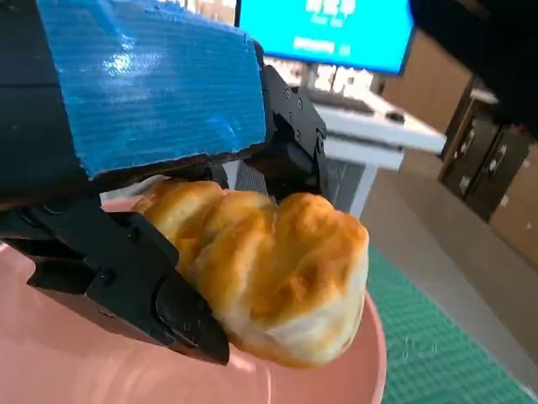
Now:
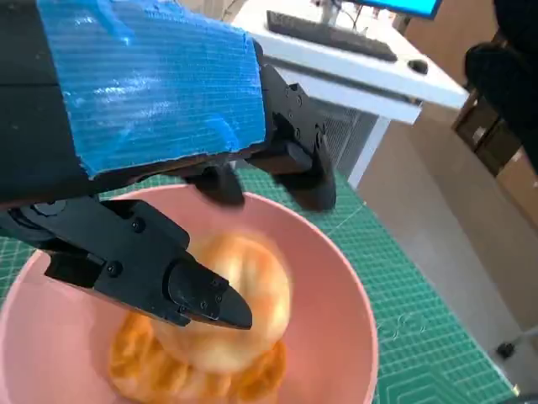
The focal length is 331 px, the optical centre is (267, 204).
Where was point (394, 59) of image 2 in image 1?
[372, 111]
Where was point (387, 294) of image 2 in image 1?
[390, 316]
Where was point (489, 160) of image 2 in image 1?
[479, 206]
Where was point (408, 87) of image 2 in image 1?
[388, 135]
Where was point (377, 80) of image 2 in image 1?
[358, 130]
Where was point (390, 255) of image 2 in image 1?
[389, 277]
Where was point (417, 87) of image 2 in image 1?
[396, 134]
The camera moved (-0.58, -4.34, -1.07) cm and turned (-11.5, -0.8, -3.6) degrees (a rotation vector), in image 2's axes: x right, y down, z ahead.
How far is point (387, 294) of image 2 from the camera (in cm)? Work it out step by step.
In image 1: (390, 316)
Lens distortion: small
With the camera's turn undone = (390, 316) rotated by (11.5, 0.8, 3.6) degrees = (384, 253)
Parallax in y = 253 - 294 = -41 px
Pixels from centre = 253 - 204 = 49 px
Depth = (focal length · move down - pixels from centre · move ahead) / parallax = (331 · (-4.34) - 49 · (-1.07)) / (-41) = (-1436.54 - (-52.43)) / (-41) = -1384.11 / (-41) = 33.8 cm
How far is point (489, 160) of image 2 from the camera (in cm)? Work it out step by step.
In image 1: (479, 206)
Lens distortion: small
With the camera's turn undone = (479, 206) rotated by (11.5, 0.8, 3.6) degrees = (490, 152)
Parallax in y = 152 - 160 = -8 px, too small to triangulate
Estimated depth ≈ 228.0 cm
